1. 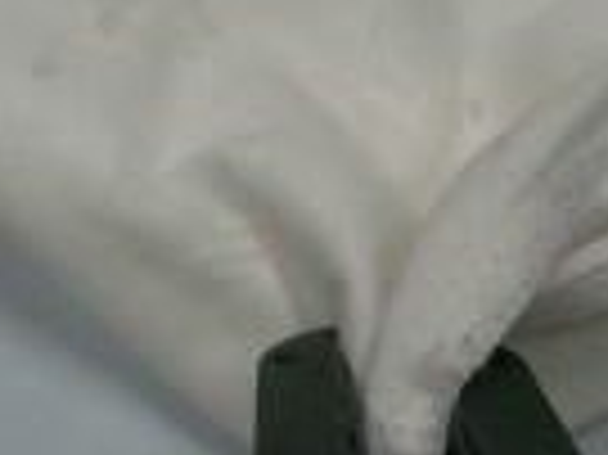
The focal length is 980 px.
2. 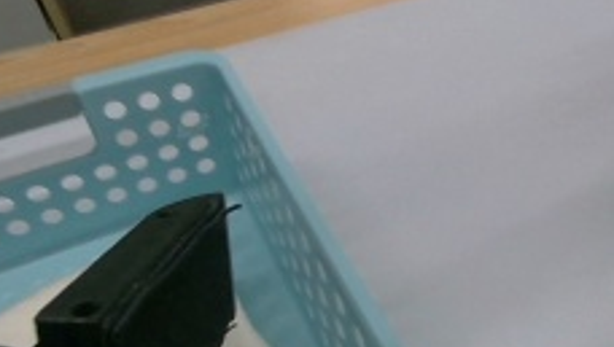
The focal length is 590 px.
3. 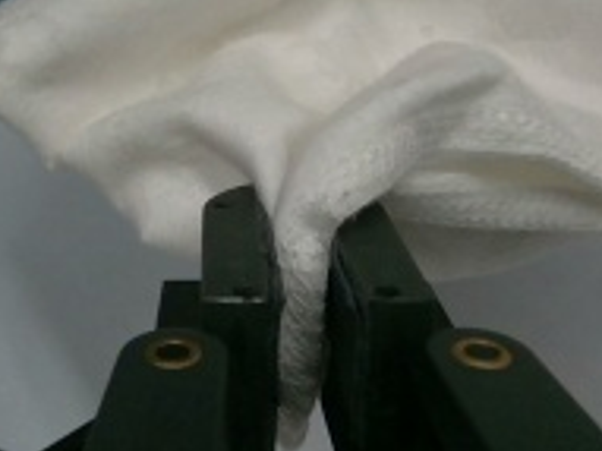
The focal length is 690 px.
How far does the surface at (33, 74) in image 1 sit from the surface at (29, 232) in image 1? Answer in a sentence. The 3D distance between the surface at (29, 232) in image 1 and the surface at (33, 74) in image 1 comes to 1.9 centimeters.
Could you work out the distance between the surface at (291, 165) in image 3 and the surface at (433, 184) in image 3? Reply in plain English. Straight-line distance, the surface at (291, 165) in image 3 to the surface at (433, 184) in image 3: 2.3 centimeters.
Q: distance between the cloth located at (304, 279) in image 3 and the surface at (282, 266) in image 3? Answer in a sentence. From the cloth located at (304, 279) in image 3 to the surface at (282, 266) in image 3 it is 0.3 centimeters.
